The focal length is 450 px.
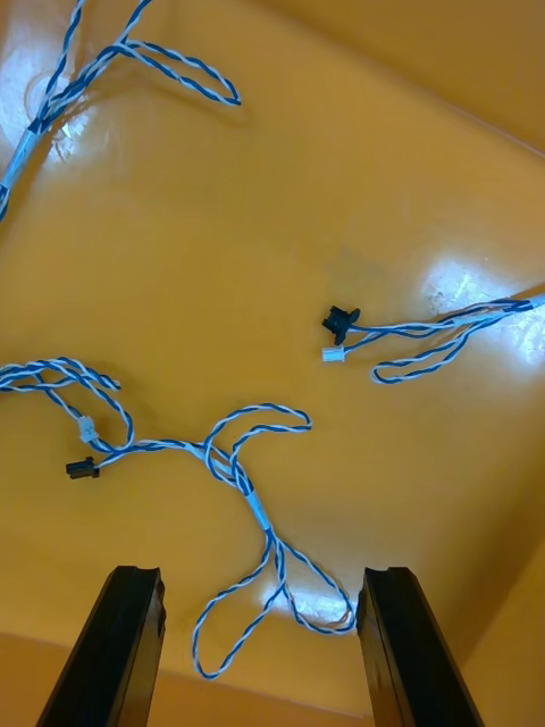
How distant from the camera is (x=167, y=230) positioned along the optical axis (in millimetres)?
158

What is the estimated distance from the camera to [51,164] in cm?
14.9

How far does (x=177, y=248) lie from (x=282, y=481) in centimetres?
10.2

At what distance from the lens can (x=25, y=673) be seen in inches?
7.39

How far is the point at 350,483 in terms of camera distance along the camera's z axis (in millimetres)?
190

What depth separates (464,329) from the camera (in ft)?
0.57

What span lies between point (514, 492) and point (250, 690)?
158 millimetres

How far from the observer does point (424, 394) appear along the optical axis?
7.18 inches

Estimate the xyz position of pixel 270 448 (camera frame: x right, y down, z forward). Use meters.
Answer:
(0.003, 0.035, 0.183)

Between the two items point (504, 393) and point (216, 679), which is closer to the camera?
point (504, 393)

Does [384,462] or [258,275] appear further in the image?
[384,462]

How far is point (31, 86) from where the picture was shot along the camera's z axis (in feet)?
0.47

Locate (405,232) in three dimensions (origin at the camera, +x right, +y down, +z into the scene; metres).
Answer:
(0.053, -0.048, 0.165)

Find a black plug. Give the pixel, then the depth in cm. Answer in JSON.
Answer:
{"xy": [80, 466], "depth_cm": 16.9}

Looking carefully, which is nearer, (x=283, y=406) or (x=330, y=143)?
(x=330, y=143)

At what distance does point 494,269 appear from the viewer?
0.563 feet

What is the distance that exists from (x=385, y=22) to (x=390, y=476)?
0.17 meters

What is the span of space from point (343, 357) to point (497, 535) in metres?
0.12
